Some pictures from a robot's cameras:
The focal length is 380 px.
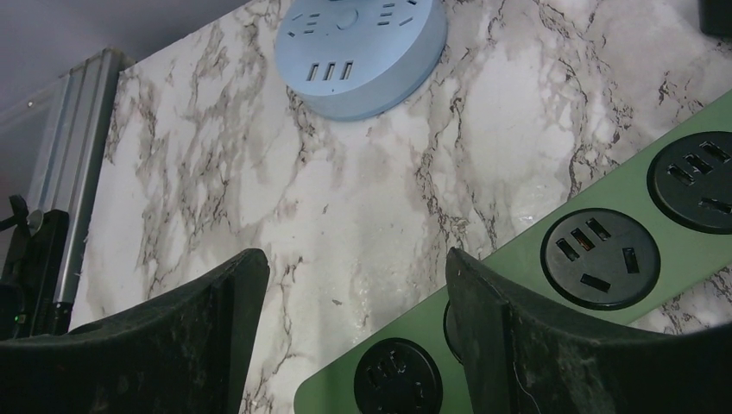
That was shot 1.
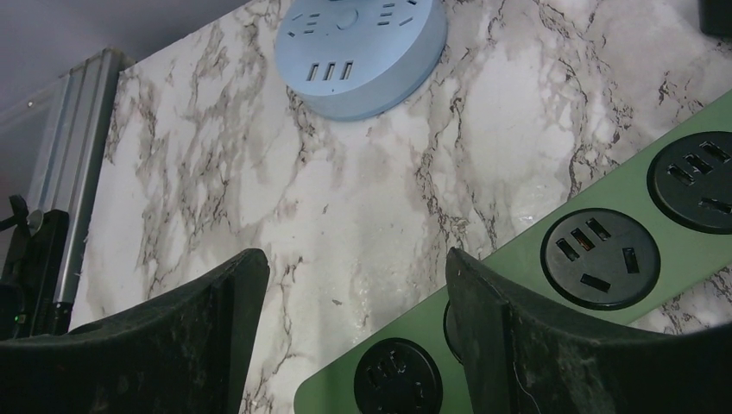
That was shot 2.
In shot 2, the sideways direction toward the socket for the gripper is right.
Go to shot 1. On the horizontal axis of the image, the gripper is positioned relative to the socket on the left.
